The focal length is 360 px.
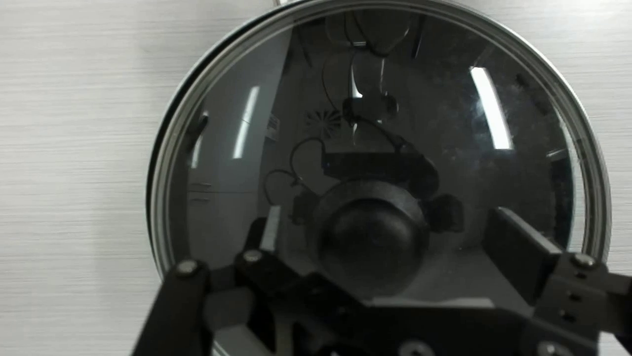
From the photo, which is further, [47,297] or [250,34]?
[47,297]

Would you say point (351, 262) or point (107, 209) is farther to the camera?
point (107, 209)

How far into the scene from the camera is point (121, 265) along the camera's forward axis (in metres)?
0.347

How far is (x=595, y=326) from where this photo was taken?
0.272ft

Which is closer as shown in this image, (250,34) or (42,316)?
(250,34)

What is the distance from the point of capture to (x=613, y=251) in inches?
12.99

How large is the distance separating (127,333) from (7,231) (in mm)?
149

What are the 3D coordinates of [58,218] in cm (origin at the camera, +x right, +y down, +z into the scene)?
(-24.5, 3.6, 34.1)

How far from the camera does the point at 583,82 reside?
0.307 meters

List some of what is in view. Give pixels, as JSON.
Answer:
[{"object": "lid", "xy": [420, 123]}]

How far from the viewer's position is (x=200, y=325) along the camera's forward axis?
0.299ft

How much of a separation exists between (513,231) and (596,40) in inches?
10.31

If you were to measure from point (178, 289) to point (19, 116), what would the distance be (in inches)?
13.19

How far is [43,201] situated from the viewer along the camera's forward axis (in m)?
0.339

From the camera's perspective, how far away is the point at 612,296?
112 mm

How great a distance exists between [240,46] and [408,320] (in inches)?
6.67

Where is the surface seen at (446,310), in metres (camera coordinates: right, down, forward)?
(0.034, 0.035, 0.096)

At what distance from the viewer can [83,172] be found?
0.333 meters
